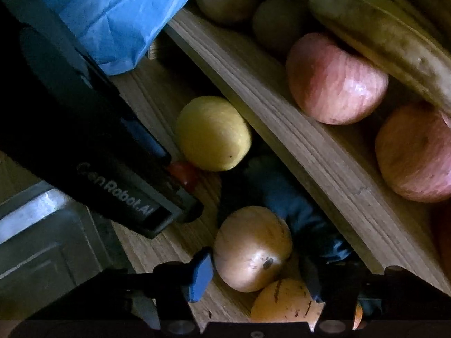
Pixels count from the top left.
object width the lemon @ [213, 134]: 1.9 inches.
the lemon @ [213, 134] range from camera: 6.5 inches.
